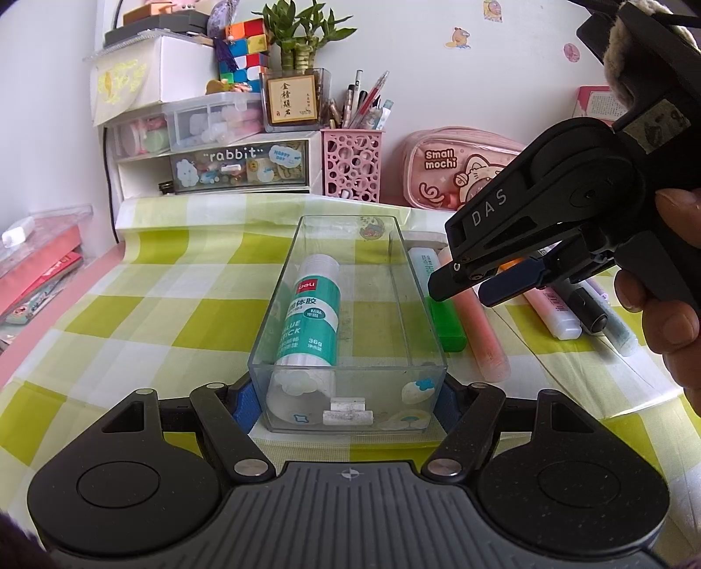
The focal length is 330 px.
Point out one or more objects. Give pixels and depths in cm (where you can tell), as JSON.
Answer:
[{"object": "clear plastic tray", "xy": [397, 280]}, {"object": "green-and-white checked cloth", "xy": [132, 307], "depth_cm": 21.3}, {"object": "teal-and-white glue stick", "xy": [312, 313], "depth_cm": 15.9}]

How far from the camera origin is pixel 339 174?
1.237 feet

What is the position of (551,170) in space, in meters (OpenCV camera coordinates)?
(0.062, -0.038, 0.081)

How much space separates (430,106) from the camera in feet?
1.25

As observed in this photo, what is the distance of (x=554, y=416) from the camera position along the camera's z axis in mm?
77

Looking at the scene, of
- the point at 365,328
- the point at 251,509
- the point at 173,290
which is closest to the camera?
the point at 251,509

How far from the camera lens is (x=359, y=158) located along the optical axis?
364 millimetres

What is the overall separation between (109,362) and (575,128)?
0.832ft

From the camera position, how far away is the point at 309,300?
0.17 meters

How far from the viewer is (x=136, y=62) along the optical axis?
190 millimetres

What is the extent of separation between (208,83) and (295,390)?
1.031ft

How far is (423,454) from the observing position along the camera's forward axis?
0.413 ft

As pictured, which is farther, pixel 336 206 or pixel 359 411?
pixel 336 206

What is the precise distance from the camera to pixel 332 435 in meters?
0.13

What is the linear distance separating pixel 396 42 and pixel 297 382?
43.2 cm

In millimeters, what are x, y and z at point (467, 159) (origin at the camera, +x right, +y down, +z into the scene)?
(135, -155, 335)

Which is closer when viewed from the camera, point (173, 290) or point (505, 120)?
point (173, 290)

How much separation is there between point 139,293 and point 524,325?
11.55 inches
